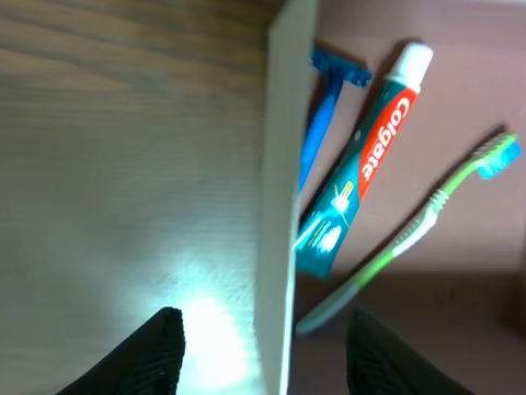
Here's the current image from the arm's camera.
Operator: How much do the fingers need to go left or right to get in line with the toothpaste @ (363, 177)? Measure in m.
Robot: Right by 0.063 m
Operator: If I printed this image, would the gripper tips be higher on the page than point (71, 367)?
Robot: Yes
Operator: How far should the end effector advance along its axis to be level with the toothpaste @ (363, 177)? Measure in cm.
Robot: 12.1 cm
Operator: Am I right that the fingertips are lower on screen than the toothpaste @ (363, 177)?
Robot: Yes
